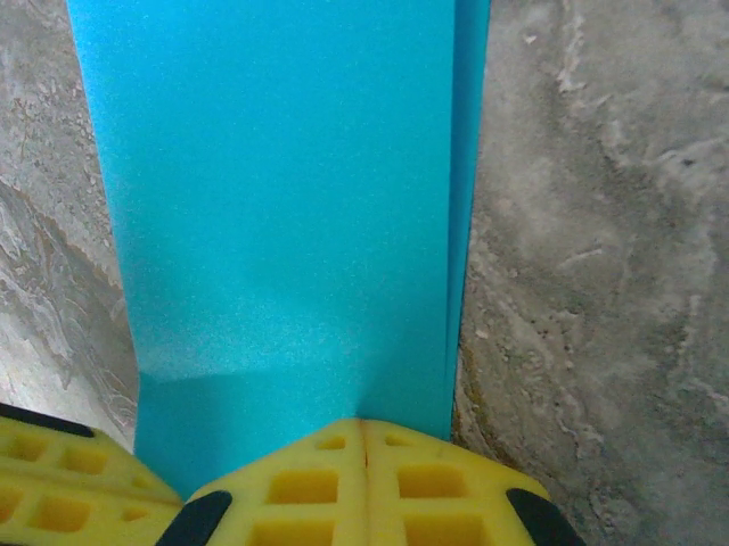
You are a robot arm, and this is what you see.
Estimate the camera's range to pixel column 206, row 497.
6.2 centimetres
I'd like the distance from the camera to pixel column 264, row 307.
9.8 centimetres
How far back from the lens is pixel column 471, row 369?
7.7 centimetres
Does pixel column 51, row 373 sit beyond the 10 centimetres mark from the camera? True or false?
True
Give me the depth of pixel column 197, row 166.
9.8 centimetres
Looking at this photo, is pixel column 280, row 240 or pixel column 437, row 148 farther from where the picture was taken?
Pixel column 280, row 240
